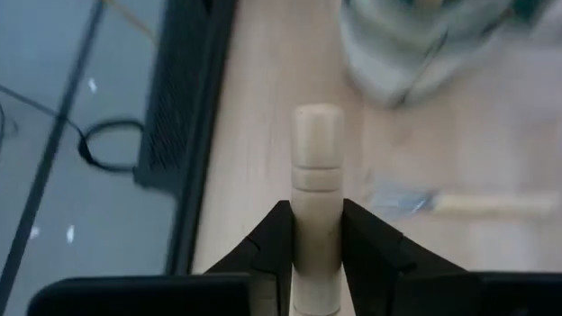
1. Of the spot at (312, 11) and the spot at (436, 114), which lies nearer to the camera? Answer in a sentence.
When the spot at (312, 11) and the spot at (436, 114) are compared by distance to the camera, the closer is the spot at (436, 114).
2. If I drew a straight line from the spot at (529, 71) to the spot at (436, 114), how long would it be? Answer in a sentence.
The direct distance between the spot at (529, 71) and the spot at (436, 114) works out to 10.6cm.
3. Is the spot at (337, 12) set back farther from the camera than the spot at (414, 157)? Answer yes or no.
Yes.
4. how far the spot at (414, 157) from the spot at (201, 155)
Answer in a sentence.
The distance of the spot at (414, 157) from the spot at (201, 155) is about 21.2cm.
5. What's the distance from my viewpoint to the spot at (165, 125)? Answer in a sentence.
The estimated depth of the spot at (165, 125) from the camera is 31.8cm.
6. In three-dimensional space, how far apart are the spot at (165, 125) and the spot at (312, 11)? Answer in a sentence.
The real-world distance between the spot at (165, 125) and the spot at (312, 11) is approximately 22.1cm.
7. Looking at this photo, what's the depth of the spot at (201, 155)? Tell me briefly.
The spot at (201, 155) sits 29.9cm from the camera.
